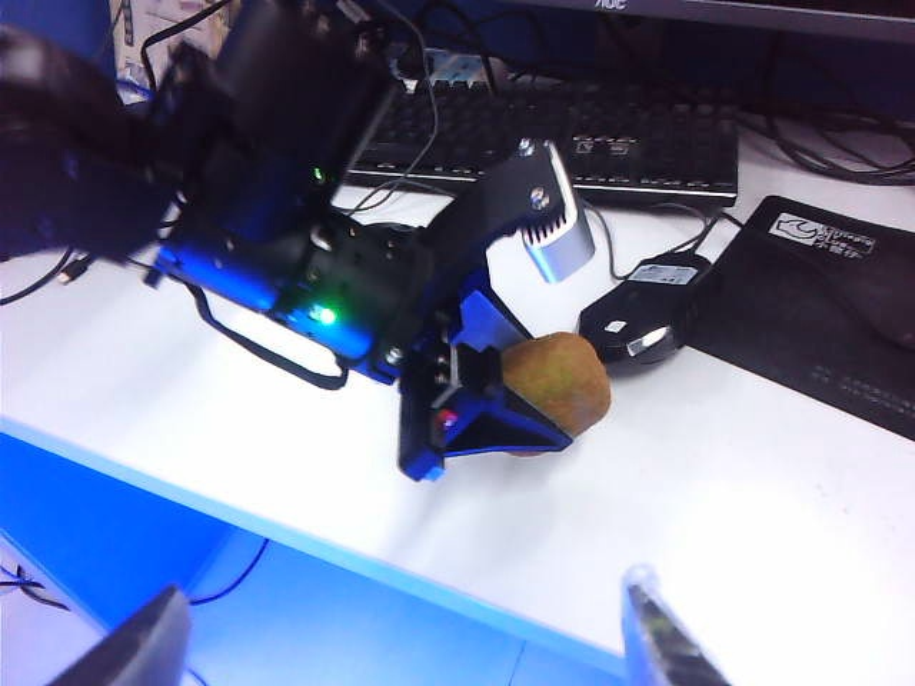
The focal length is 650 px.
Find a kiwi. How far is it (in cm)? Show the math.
Position in the image: (566, 379)
Opposite edges: (520, 343), (607, 410)
Size in pixels = √((607 − 520)² + (410 − 343)²) = 110 px
Real size ≈ 5.8 cm
Depth = focal length × real size / size in pixels = 650 × 5.8 / 110 = 34.3 cm
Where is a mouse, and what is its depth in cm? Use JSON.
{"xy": [644, 306], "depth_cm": 41.7}
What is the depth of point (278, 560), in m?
1.146
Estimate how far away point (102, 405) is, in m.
0.435
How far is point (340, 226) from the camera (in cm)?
27.0
